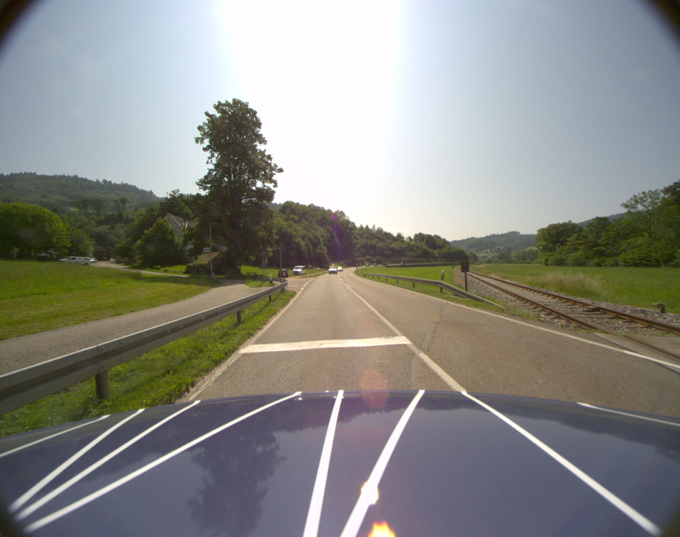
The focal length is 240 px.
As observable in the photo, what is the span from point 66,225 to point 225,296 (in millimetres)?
70070

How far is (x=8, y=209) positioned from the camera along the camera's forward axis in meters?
45.8

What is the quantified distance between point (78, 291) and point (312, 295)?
1146cm

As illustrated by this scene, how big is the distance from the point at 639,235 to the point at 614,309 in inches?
3095

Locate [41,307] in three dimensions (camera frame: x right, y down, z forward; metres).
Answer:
(-10.24, 1.24, 8.17)

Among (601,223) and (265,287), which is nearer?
(265,287)

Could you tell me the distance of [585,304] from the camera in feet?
33.2

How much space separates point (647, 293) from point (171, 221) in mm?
80433

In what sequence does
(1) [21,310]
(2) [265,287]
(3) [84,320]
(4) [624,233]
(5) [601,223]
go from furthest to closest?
1. (5) [601,223]
2. (4) [624,233]
3. (2) [265,287]
4. (1) [21,310]
5. (3) [84,320]

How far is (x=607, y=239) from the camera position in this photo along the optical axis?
60.6 metres

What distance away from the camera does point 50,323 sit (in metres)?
6.49

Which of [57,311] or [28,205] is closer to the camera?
[57,311]

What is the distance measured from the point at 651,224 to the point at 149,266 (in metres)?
110

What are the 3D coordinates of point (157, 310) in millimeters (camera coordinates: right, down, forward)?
(-7134, 1511, 9283)

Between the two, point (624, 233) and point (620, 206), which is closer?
point (620, 206)

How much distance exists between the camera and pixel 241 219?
113 feet

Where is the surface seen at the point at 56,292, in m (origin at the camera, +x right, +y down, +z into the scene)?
(-12.77, 0.97, 10.72)

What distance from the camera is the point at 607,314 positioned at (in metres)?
7.52

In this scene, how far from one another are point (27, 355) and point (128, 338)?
1.40 metres

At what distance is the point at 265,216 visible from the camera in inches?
1463

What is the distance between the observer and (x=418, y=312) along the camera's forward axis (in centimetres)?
819

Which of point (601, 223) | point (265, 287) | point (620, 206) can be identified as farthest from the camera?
point (601, 223)

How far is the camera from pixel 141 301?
10.4 metres
